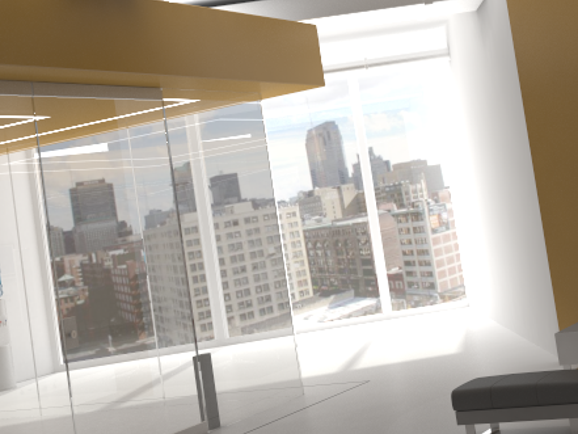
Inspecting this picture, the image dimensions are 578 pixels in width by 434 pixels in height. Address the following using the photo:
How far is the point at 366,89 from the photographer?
20.1 m

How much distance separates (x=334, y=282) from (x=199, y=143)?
8.84 meters

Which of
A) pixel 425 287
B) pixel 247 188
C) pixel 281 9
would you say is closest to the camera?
pixel 247 188

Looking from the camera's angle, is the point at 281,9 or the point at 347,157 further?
the point at 347,157

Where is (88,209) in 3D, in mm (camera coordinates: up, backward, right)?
(76, -10170, -1704)

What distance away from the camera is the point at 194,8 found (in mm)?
10978

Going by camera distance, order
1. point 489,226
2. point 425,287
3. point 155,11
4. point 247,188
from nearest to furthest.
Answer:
point 155,11, point 247,188, point 489,226, point 425,287

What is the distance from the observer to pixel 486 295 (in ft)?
57.1

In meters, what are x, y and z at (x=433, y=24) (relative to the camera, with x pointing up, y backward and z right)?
(2.89, -17.22, 2.16)

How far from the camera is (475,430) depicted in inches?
338

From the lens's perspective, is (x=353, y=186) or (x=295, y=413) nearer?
(x=295, y=413)

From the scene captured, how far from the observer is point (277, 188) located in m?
20.1

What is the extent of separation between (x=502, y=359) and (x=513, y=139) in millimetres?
2450

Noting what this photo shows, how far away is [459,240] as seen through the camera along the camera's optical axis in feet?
65.7

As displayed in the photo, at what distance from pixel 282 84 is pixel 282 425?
3563 mm

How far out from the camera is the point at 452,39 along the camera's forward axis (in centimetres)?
1679

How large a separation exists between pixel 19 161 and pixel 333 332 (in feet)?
34.4

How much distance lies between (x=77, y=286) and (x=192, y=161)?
205 centimetres

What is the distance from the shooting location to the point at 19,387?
9.27 metres

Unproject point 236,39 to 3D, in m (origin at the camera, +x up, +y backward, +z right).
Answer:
(1.75, -11.51, -0.52)

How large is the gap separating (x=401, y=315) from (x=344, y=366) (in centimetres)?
561

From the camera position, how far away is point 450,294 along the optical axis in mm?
20030

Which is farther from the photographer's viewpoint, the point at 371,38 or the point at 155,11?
the point at 371,38
